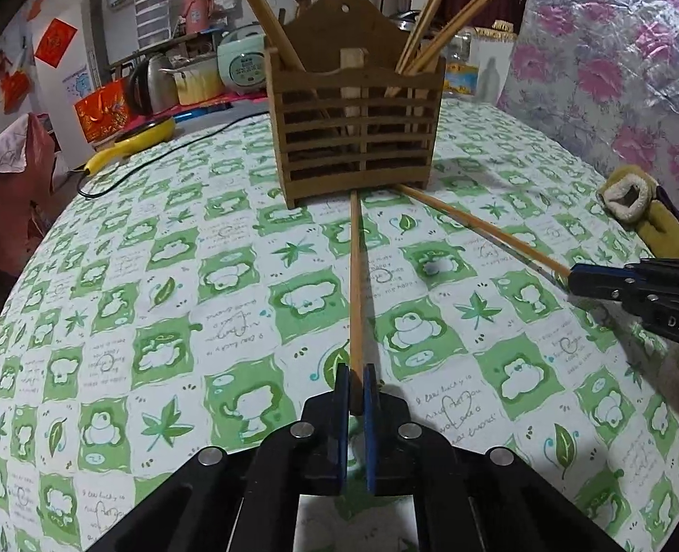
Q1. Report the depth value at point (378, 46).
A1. Approx. 0.219 metres

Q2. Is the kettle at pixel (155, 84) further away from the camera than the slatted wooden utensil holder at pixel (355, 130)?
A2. Yes

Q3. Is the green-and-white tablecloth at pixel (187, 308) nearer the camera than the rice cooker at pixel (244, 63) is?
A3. Yes

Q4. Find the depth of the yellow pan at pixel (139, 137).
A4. Approx. 0.458 metres

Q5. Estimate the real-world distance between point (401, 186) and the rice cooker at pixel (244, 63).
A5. Approx. 0.710 metres

